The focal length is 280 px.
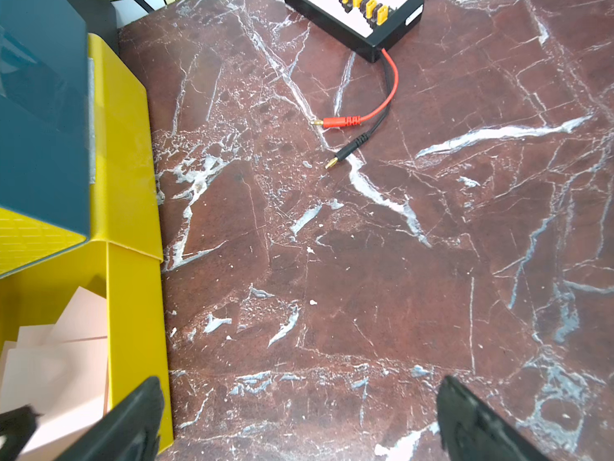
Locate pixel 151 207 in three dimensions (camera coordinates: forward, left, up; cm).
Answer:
(25.7, 14.7, 2.0)

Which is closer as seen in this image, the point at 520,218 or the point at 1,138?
the point at 1,138

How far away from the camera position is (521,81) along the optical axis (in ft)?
0.805

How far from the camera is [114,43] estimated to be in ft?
1.155

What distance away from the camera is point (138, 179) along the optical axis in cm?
25.0

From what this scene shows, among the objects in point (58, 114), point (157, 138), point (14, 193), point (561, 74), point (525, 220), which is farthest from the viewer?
point (157, 138)

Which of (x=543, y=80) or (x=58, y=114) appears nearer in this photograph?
(x=58, y=114)

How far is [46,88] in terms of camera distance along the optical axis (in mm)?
182

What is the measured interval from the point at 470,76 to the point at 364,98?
0.307 ft

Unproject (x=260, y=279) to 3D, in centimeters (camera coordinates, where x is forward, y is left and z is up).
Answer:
(23.7, 4.0, -3.9)

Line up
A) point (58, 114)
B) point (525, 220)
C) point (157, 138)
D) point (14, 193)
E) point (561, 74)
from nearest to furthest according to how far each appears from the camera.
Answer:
point (14, 193) → point (58, 114) → point (525, 220) → point (561, 74) → point (157, 138)

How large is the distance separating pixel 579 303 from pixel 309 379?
0.626 ft

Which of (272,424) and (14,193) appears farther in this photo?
(272,424)

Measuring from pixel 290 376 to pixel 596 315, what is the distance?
0.691ft

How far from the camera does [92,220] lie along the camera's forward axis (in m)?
0.190

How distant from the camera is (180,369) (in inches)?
8.97

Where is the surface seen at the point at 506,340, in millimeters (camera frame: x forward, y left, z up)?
(194, -136, -70)

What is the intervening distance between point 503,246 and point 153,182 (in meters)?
0.311

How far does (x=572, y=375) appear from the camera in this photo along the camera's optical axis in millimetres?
182

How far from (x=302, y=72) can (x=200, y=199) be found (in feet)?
0.534

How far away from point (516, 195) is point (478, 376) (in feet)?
0.422

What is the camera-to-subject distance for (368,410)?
0.643 feet

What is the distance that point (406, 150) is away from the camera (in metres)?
0.247
